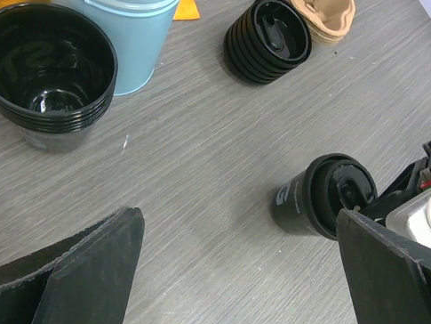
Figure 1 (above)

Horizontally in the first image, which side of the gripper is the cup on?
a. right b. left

b.

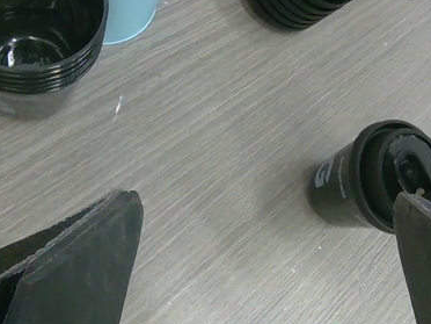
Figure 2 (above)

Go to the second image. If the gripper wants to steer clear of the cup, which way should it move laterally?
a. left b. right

b.

